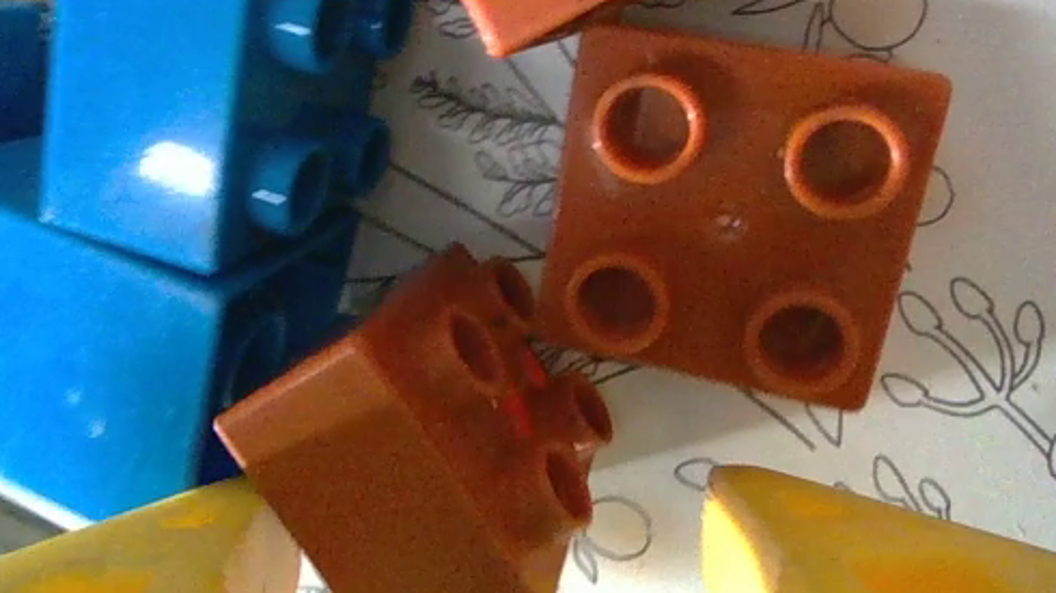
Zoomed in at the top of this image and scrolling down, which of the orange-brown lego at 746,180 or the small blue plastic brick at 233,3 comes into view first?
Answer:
the small blue plastic brick
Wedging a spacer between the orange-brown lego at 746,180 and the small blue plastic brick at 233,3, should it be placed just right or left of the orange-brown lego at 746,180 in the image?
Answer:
left
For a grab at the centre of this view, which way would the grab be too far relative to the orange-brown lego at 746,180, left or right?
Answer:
left
